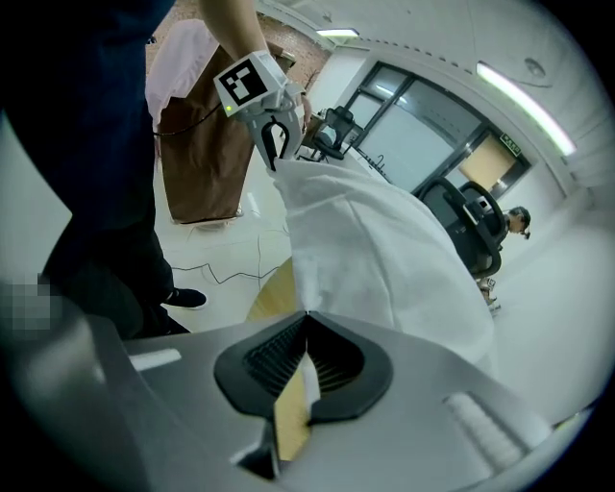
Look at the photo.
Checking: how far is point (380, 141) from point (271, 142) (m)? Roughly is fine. Estimated: 3.2 m.
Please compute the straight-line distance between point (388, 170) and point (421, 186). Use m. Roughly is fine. approx 0.7 m
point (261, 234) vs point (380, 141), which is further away I think point (380, 141).
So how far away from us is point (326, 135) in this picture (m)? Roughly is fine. Point (326, 135) sits about 1.8 m away.
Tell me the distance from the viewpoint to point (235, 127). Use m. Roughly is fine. 0.4 m or so.
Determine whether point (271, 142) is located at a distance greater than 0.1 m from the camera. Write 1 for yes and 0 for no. 1
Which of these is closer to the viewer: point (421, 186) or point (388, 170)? Point (421, 186).
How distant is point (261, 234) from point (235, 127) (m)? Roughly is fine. About 0.8 m.
